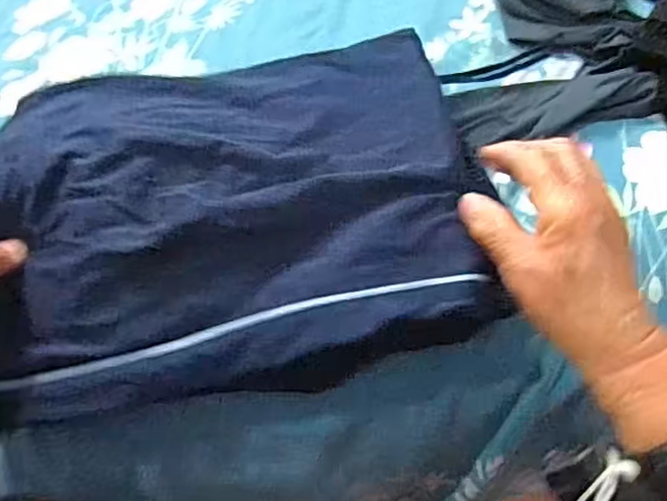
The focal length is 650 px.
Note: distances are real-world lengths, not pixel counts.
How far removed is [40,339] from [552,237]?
0.310 meters

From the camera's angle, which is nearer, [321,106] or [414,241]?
[414,241]

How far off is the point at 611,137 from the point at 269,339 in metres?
0.303

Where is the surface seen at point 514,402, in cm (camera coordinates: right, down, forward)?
(13.3, 11.0, 46.6)

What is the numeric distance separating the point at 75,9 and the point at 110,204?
1.127 feet

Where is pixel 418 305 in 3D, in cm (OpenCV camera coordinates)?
(5.4, 3.4, 40.8)

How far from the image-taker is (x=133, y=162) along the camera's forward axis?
0.447m

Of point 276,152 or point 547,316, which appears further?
point 276,152

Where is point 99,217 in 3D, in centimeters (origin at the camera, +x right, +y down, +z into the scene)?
(-14.6, -2.2, 43.1)

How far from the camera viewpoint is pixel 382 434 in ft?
1.584

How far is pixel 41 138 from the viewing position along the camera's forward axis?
458 mm

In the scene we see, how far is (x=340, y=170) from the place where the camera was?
0.442m

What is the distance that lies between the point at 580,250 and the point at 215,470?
0.305 meters

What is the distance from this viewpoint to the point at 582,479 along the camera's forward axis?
324 millimetres

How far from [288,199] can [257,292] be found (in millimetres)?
64

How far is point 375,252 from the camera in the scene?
0.416 metres

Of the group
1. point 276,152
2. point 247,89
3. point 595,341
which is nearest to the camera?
point 595,341

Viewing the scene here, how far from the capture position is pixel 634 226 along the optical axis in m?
0.451

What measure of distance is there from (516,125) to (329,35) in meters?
0.215

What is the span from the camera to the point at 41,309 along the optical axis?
0.424 m

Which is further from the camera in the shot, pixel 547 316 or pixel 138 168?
pixel 138 168

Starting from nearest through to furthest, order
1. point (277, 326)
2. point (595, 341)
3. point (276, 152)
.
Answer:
point (595, 341)
point (277, 326)
point (276, 152)

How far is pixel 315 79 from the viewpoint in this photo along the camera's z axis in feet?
1.684
